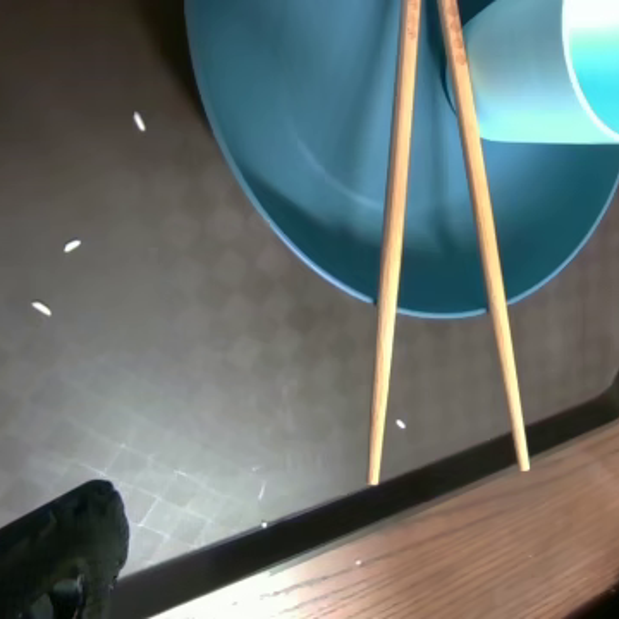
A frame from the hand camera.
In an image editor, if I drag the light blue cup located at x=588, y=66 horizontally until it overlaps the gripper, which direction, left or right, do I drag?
Left.

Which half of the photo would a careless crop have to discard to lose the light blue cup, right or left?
Right.

